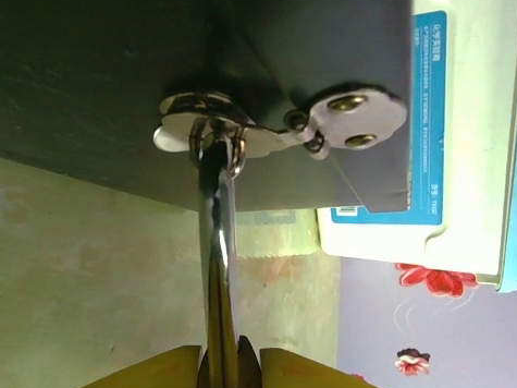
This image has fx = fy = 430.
- Can you tell me the distance from the gripper's fingers to the padlock near x=220, y=276?
- 2.9 cm
